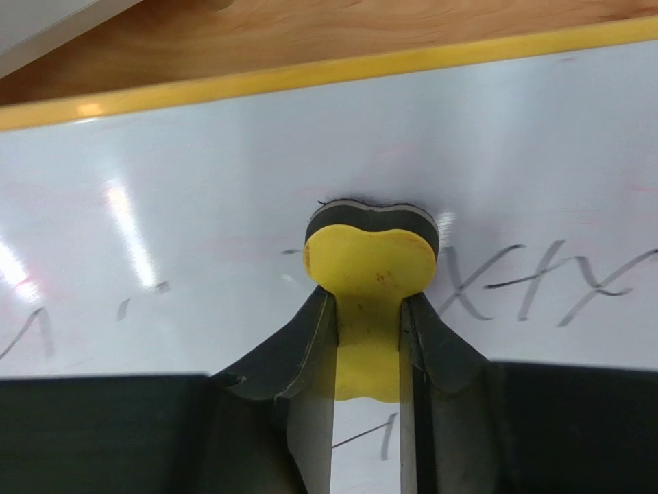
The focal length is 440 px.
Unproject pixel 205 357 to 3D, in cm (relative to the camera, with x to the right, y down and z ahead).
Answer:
(-4.4, 4.0, 16.2)

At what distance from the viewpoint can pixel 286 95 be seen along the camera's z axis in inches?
4.64

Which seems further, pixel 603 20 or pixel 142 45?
pixel 142 45

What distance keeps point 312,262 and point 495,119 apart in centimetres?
6.4

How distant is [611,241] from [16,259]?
0.630 ft

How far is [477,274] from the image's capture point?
0.150 metres

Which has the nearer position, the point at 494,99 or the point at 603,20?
the point at 494,99

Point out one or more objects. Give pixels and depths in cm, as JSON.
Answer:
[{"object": "yellow eraser", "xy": [371, 258], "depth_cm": 11.9}, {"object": "board", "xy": [571, 144], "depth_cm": 12.1}]

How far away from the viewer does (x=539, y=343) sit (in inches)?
6.57

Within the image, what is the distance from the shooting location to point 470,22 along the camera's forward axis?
0.263 metres

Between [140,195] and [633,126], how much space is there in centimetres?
14.3

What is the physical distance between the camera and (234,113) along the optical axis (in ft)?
0.397

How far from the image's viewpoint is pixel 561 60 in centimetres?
11.0

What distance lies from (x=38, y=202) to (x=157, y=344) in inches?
2.29

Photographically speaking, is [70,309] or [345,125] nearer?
[345,125]

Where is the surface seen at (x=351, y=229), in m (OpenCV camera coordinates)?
(0.006, -0.005, 0.116)

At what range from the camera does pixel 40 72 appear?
323 millimetres

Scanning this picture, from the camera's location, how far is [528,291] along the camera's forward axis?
0.501ft
